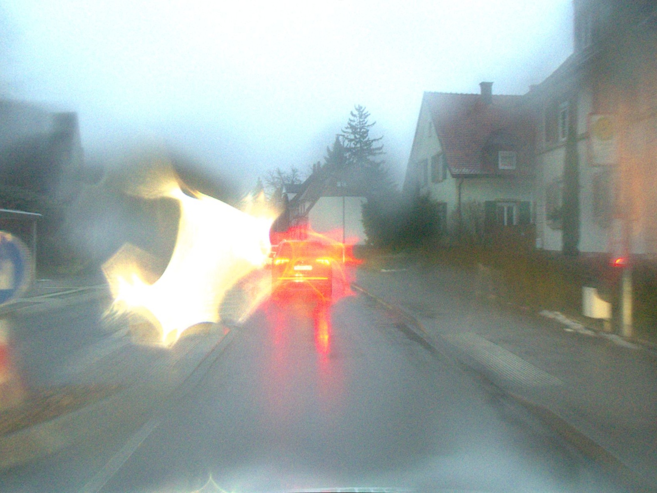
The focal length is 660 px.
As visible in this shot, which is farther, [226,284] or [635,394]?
[226,284]

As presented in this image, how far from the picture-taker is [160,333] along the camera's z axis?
11.4 m

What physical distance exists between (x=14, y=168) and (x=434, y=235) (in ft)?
77.8

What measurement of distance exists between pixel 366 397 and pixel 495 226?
28959 millimetres

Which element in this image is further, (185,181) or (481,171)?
(481,171)

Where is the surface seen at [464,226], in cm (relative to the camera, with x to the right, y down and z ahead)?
(743, -102, 3612)

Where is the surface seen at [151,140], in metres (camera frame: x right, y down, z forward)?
(-3.08, -1.76, 11.57)

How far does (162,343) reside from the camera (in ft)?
33.2

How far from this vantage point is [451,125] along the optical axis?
129 feet

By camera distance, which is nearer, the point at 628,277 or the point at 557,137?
the point at 628,277

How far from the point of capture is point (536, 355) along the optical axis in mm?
8983

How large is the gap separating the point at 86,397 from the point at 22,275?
4.19 ft

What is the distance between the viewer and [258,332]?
38.3 feet

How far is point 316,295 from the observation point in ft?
61.5

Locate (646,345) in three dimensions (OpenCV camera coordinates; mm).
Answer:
(4491, 1330, 9288)

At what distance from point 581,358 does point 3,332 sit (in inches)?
266

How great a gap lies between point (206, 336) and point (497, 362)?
498 cm

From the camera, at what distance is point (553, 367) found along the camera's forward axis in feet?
26.5

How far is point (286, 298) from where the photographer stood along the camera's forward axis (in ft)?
61.2

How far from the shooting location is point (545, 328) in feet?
37.7

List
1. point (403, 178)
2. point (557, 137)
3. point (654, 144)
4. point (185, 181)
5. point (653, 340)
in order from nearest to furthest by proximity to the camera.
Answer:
point (653, 340), point (185, 181), point (654, 144), point (557, 137), point (403, 178)

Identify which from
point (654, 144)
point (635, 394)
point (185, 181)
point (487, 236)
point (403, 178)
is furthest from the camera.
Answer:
point (403, 178)

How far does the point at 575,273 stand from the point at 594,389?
5.43 meters
